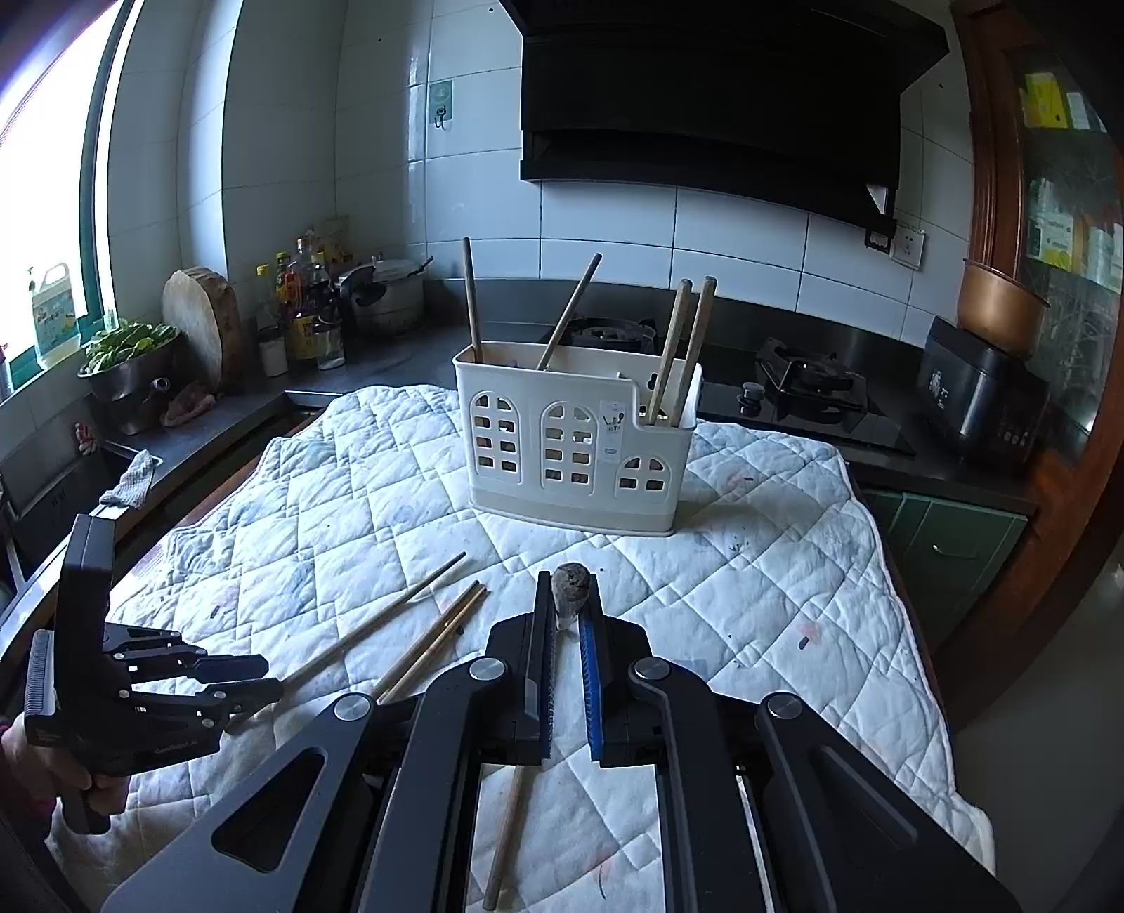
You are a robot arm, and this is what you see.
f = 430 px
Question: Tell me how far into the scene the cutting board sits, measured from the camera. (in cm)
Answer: Seen from the camera, the cutting board lies at a depth of 62.2 cm.

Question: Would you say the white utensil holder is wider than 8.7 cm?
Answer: Yes

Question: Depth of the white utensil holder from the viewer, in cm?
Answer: The white utensil holder lies at roughly 34.1 cm from the camera.

